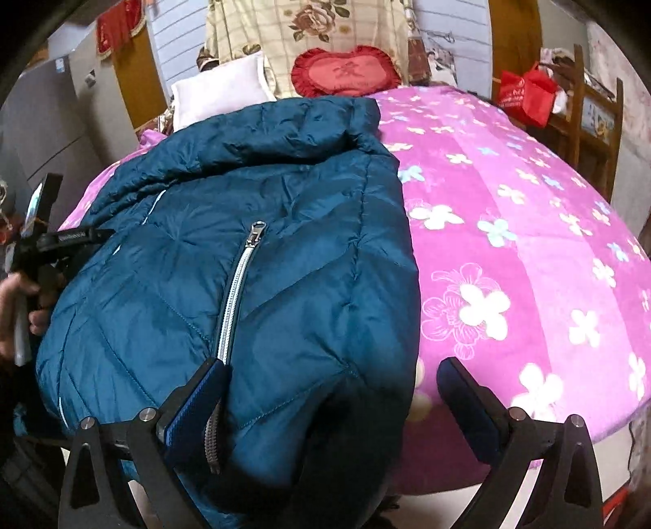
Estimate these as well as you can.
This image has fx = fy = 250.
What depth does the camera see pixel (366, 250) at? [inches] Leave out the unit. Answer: 4.8
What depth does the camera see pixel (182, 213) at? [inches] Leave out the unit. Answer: 8.0
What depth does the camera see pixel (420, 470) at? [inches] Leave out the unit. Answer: 3.3
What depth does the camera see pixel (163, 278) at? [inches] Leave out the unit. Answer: 5.8
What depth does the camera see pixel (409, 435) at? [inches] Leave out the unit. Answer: 3.8
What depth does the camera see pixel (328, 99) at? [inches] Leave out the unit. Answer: 10.8
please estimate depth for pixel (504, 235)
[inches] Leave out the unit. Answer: 6.5
